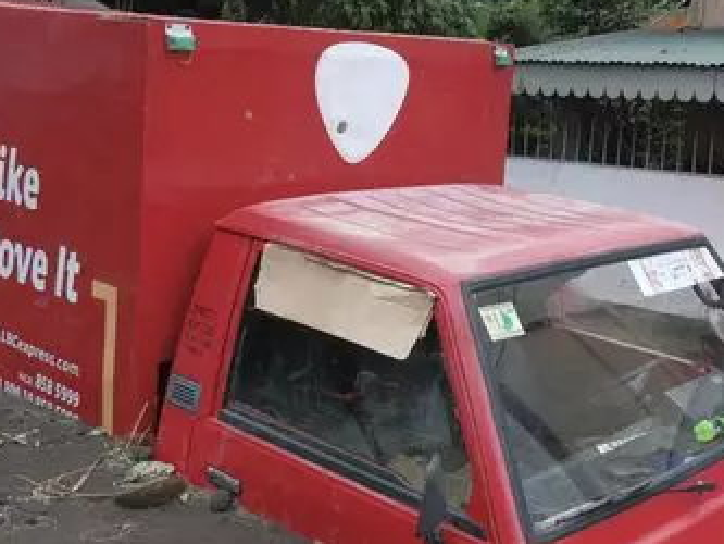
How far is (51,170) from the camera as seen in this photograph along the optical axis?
4.17 metres

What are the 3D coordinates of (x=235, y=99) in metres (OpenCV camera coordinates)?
(-0.41, -0.56, 3.87)

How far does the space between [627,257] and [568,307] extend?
231 mm

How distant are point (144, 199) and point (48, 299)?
0.73 metres

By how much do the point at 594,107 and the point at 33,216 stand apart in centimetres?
862

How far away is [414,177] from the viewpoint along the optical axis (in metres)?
4.53

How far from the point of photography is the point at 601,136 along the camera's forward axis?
1195 cm

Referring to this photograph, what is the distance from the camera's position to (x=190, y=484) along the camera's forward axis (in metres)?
3.58

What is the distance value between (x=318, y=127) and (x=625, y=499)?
5.92 feet

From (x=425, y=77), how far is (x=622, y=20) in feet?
37.4

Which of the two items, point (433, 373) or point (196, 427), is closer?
point (433, 373)

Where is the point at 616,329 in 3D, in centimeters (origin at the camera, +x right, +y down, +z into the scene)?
(79, 18, 360)

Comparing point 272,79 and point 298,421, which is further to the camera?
point 272,79

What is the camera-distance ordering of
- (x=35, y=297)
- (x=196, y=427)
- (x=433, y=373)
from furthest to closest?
(x=35, y=297) → (x=196, y=427) → (x=433, y=373)

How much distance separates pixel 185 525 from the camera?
131 inches

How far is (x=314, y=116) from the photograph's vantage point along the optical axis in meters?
4.11

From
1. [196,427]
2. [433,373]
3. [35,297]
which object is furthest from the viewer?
[35,297]

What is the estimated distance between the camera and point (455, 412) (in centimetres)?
295

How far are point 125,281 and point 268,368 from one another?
635mm

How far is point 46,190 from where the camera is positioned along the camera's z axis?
4.19 metres

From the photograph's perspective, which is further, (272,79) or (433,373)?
(272,79)

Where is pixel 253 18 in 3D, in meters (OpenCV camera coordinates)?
(-1.37, -3.20, 14.99)

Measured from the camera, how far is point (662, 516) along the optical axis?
302cm
